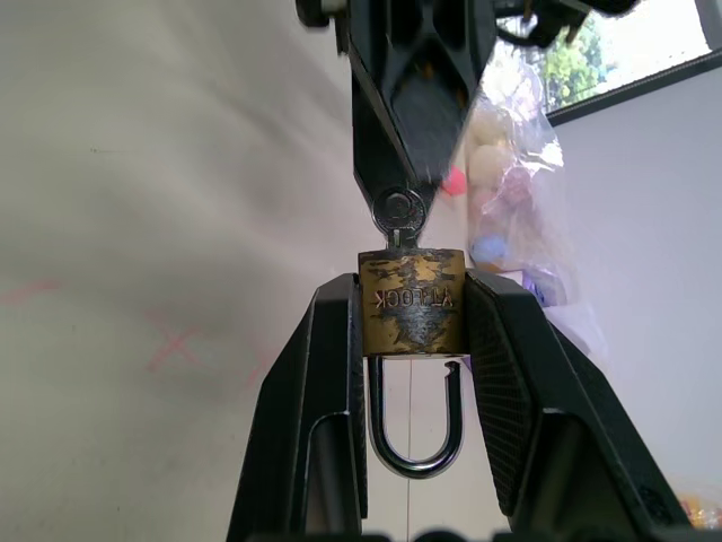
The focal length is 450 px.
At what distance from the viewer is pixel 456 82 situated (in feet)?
0.30

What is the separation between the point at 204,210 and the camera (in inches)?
8.27

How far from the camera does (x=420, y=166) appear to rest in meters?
0.10

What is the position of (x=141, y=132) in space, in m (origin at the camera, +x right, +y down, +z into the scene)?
(-0.093, -0.060, 0.192)

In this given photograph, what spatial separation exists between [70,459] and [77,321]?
4.4 cm

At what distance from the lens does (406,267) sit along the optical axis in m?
0.10

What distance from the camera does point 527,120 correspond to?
1.815 ft

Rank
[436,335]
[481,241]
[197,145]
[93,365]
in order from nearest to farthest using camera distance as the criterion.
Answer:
[436,335] < [93,365] < [197,145] < [481,241]

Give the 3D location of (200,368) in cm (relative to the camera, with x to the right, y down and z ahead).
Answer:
(-6.6, 4.1, 18.8)

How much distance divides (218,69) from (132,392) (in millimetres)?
174

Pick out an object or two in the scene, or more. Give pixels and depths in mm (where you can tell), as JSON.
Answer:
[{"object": "brass padlock", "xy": [411, 302], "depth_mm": 93}, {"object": "shackle", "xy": [415, 421]}, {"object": "key", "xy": [397, 215], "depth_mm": 105}]

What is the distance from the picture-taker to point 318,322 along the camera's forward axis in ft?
0.25

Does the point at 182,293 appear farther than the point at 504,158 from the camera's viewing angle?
No

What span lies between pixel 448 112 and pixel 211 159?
0.524ft

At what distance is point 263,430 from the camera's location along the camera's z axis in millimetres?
61

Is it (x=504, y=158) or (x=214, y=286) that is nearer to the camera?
(x=214, y=286)

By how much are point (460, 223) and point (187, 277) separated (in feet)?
1.25

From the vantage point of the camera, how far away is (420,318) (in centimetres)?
9.2
